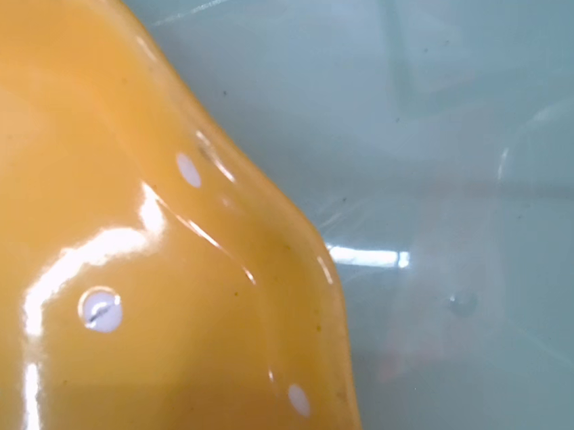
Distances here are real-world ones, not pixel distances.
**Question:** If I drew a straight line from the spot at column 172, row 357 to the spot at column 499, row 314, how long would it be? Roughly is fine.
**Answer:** Best guess: 3 inches.

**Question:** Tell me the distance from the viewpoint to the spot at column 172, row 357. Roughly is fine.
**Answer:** Its depth is about 4 inches.

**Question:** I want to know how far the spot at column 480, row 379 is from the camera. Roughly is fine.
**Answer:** About 4 inches from the camera.

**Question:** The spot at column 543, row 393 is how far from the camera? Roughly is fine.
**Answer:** About 4 inches from the camera.

